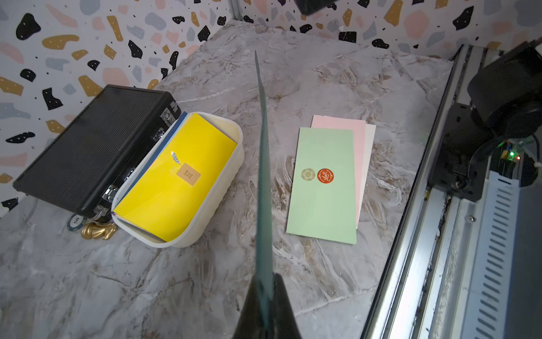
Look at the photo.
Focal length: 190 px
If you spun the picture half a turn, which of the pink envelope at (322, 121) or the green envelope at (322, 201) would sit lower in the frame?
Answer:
the pink envelope
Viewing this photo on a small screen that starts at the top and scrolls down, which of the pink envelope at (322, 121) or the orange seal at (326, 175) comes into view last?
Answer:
the orange seal
